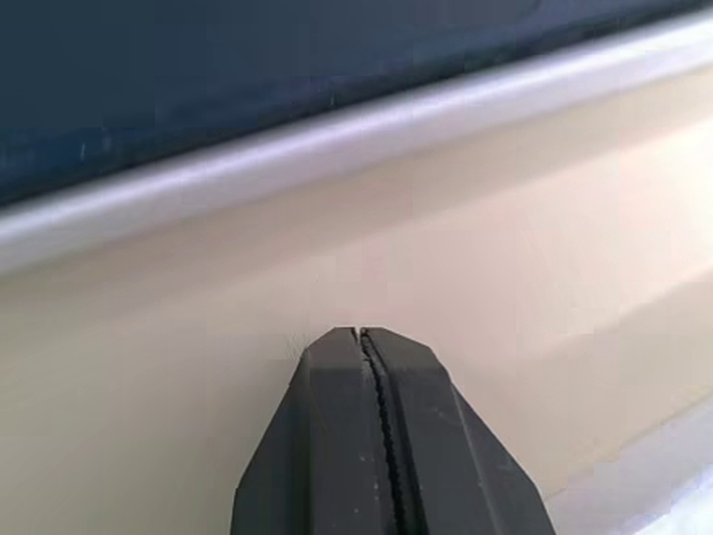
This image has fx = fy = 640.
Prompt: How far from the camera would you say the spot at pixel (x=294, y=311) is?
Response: Maybe 10.0 centimeters.

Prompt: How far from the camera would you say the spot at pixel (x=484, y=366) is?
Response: Maybe 11.2 centimeters.

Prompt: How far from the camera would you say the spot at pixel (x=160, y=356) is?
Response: Maybe 9.1 centimeters.

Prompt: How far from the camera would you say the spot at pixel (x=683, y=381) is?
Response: Maybe 12.5 centimeters.

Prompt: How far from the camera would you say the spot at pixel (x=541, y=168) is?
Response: Maybe 12.2 centimeters.

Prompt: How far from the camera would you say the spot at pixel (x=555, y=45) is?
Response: Maybe 11.4 centimeters.

